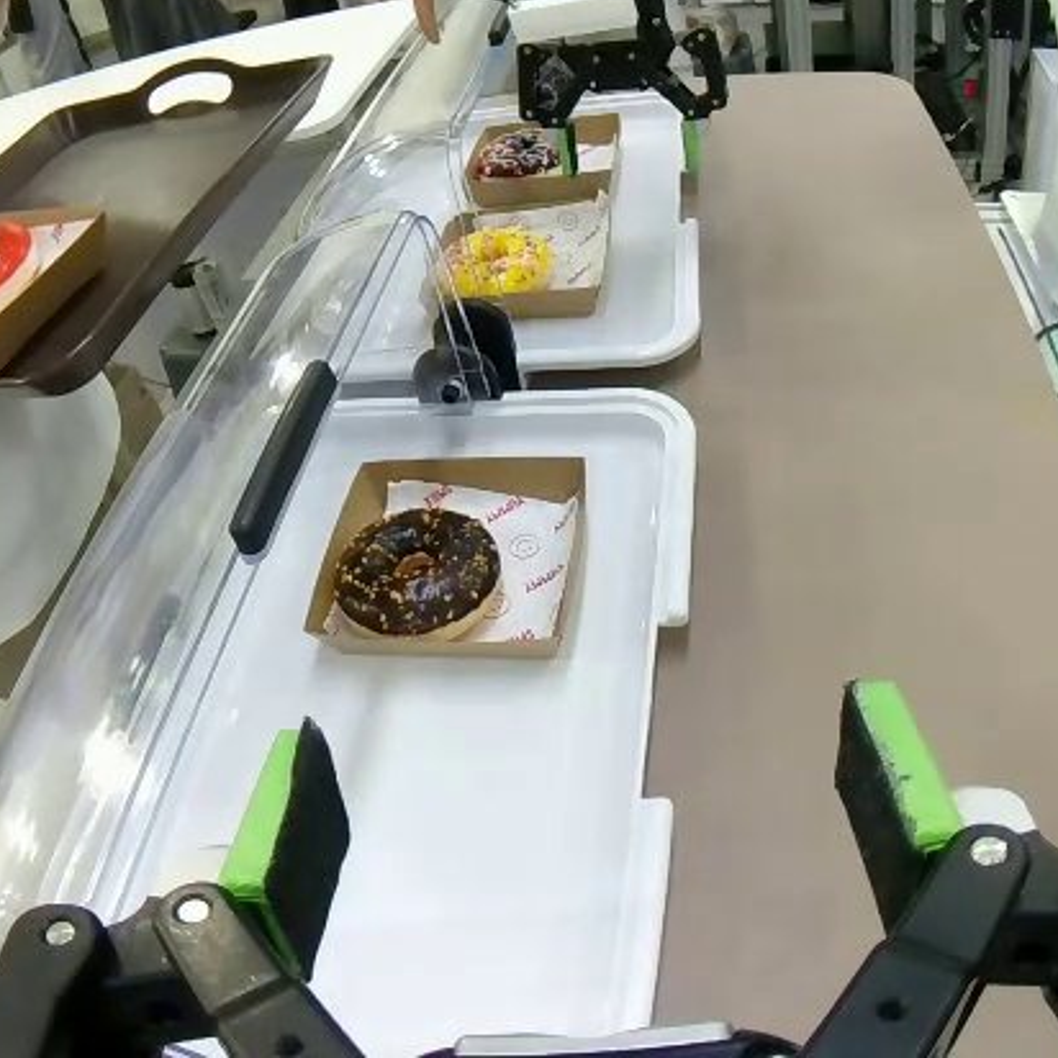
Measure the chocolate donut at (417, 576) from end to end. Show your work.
True size: about 9.1 cm
Opposite edges: (338, 568), (499, 578)
Size in pixels = sqrt((499 - 338)^2 + (578 - 568)^2) = 161 px
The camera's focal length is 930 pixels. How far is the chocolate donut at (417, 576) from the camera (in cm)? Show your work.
Depth = focal length * true size / size in pixels = 930 * 9.1 / 161 = 52.6 cm
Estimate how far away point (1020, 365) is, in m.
0.580
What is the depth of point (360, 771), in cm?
45.1
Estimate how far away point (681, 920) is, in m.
0.374
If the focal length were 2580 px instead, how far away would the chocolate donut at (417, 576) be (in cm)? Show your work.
Depth = focal length * true size / size in pixels = 2580 * 9.1 / 161 = 145.8 cm
